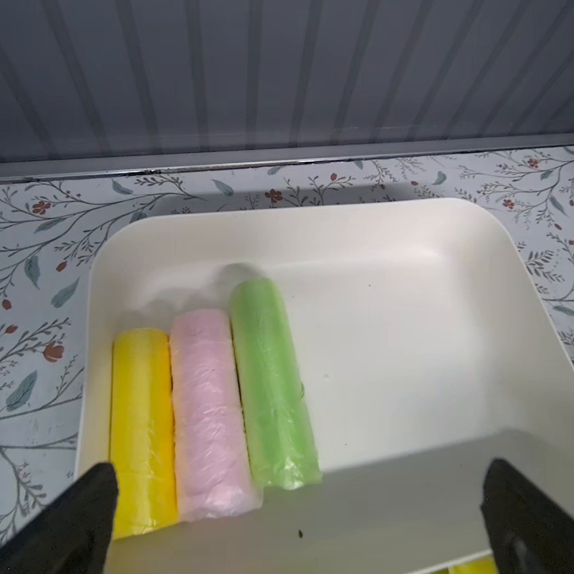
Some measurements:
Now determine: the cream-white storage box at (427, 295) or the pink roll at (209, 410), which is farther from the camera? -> the cream-white storage box
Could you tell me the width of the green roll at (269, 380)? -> about 4.7 cm
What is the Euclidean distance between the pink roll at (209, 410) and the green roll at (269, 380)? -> about 4.6 cm
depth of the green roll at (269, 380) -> about 27.8 cm
